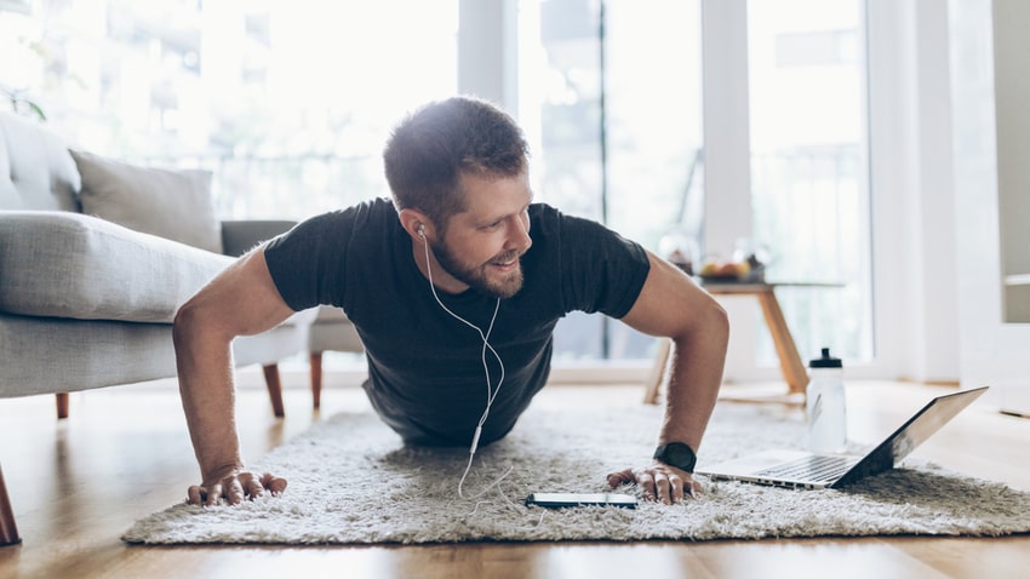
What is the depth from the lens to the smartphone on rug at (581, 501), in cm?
106.6
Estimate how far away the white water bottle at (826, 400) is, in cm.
156.9
